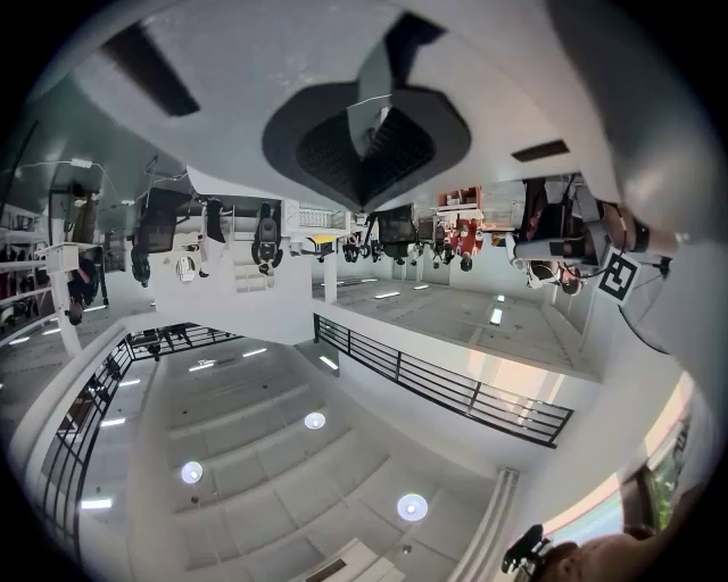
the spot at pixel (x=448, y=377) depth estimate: 2.66 m.
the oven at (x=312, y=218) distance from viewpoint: 1.20 m.
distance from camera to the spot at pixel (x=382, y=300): 5.60 m.
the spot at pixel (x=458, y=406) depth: 2.53 m.
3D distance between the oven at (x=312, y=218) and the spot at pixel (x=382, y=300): 4.58 m.
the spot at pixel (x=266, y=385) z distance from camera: 5.67 m.
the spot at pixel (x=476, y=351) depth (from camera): 2.12 m.
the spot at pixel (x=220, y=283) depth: 3.17 m.
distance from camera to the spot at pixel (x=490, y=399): 2.15 m.
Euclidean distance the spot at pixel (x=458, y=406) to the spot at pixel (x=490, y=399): 0.60 m.
